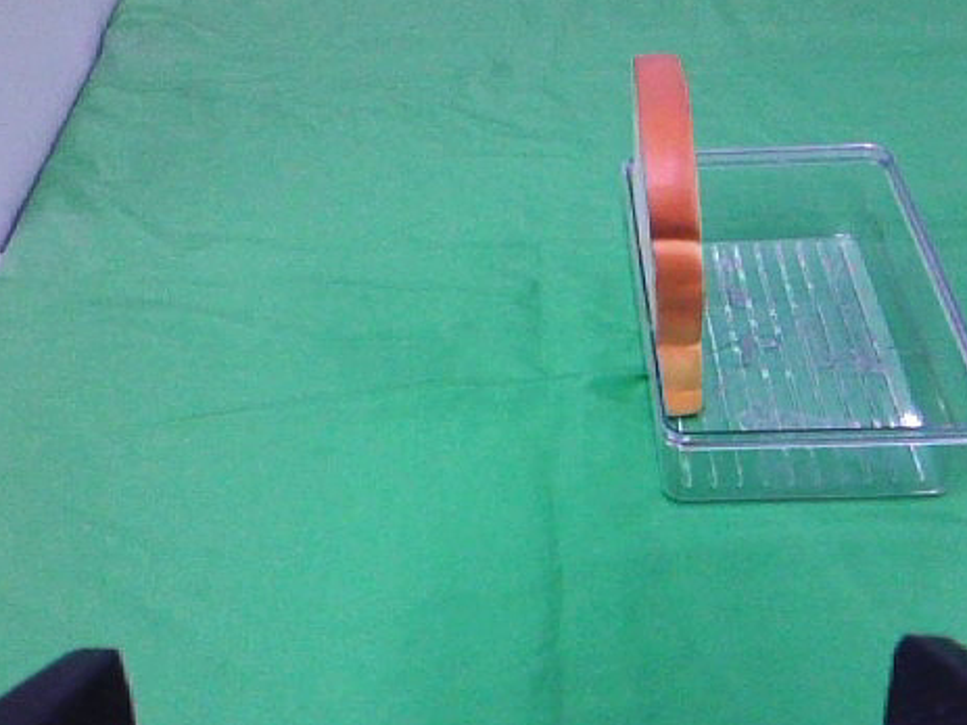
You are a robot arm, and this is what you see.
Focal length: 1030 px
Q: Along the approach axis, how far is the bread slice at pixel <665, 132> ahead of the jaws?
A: 313 millimeters ahead.
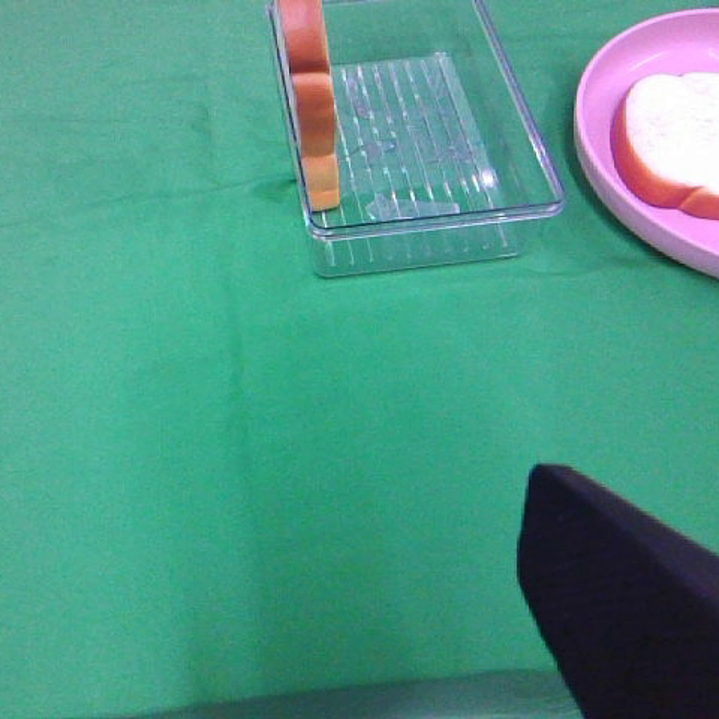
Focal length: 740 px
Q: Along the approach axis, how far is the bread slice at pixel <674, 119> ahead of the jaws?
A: 351 millimeters ahead.
